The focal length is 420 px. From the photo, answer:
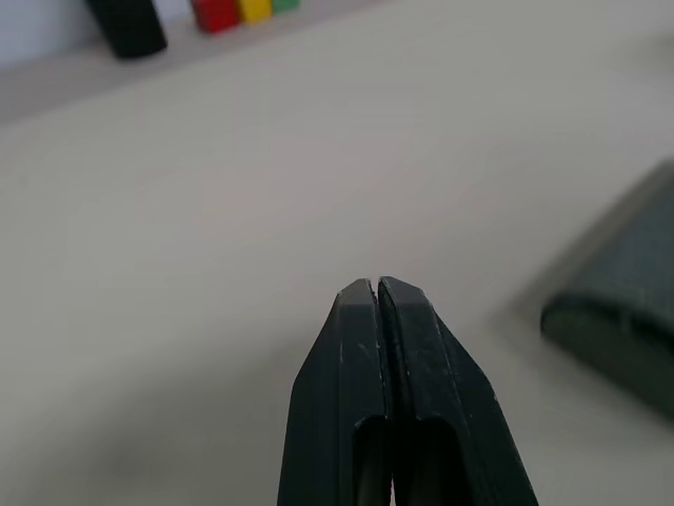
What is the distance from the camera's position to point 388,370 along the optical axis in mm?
68

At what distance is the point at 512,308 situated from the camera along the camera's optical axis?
0.529 ft

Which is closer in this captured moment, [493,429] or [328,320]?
[493,429]

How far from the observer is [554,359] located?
0.477 ft

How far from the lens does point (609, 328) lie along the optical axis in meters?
0.125

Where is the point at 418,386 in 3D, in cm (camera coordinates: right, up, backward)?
(1.2, -1.9, -6.1)

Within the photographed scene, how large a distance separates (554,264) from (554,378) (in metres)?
0.054

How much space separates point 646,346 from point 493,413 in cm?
8.9

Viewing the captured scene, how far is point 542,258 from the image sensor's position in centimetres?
17.6

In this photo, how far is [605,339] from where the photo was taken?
128mm

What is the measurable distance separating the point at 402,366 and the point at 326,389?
1.2 cm

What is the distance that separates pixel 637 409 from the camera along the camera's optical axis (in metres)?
0.131

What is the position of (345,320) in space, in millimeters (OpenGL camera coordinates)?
(1, -12, -75)

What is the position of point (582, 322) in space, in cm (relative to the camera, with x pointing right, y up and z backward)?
(7.8, -2.1, -13.0)

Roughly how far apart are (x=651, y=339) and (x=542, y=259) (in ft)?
0.204

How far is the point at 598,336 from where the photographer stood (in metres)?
0.129

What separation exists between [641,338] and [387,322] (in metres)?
0.091

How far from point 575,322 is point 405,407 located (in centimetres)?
9.8

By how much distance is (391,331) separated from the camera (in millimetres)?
73
